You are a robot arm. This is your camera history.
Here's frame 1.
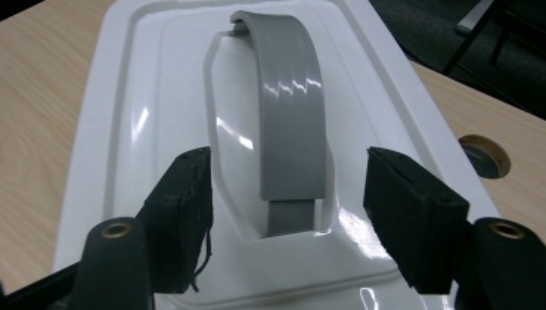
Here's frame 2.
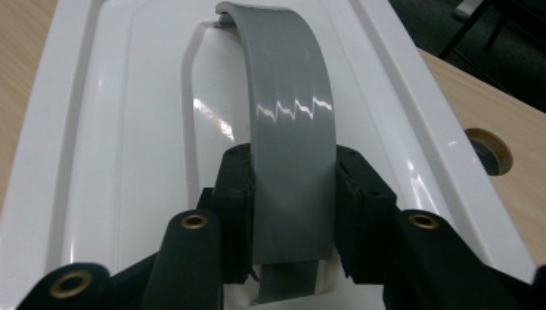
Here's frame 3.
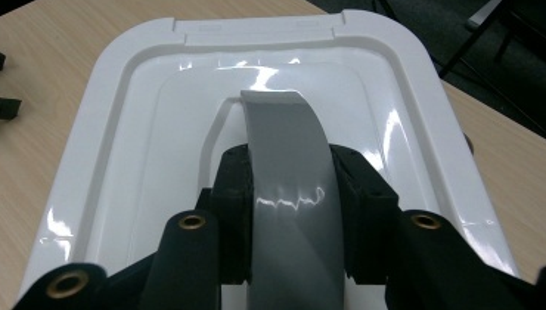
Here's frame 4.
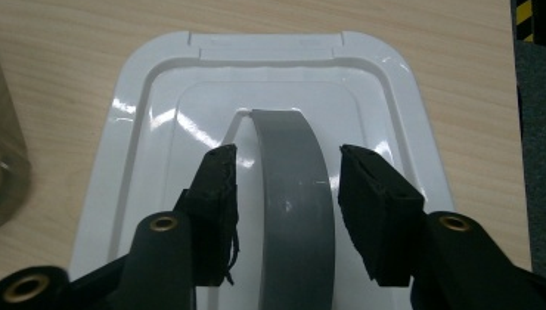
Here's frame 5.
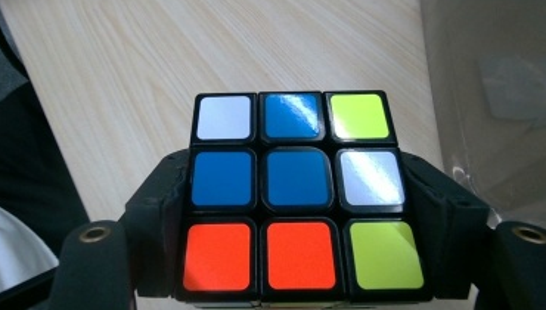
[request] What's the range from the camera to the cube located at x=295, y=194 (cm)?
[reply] 8.3
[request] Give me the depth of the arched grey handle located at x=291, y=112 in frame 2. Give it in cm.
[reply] 9.8
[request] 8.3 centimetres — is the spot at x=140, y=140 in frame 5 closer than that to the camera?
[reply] No
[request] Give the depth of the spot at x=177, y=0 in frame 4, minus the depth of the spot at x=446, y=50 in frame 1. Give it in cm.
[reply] -115.0
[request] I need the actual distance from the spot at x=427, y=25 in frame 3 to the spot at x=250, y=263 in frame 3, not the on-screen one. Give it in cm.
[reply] 165.2
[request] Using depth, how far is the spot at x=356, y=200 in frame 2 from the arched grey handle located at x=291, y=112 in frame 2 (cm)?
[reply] 3.4
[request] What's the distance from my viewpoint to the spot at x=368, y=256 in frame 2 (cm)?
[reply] 8.0
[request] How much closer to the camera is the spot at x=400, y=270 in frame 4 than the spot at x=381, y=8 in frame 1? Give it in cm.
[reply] 145.1
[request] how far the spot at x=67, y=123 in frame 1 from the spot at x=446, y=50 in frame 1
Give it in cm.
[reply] 146.9
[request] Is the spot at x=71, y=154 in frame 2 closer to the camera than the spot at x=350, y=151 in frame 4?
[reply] No
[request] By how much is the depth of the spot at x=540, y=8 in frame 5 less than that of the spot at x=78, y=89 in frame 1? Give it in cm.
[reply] 10.5
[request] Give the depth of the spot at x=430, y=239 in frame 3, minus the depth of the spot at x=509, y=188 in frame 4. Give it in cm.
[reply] -10.0
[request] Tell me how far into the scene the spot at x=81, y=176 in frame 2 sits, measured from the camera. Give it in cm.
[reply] 17.1
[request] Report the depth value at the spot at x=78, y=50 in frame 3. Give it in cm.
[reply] 39.8
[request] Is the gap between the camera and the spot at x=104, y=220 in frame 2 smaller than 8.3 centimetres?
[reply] No
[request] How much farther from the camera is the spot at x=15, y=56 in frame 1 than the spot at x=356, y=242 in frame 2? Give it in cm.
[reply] 28.1
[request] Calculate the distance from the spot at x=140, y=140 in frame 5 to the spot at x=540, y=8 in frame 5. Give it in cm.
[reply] 28.8
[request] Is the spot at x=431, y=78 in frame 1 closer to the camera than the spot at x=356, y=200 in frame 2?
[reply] No
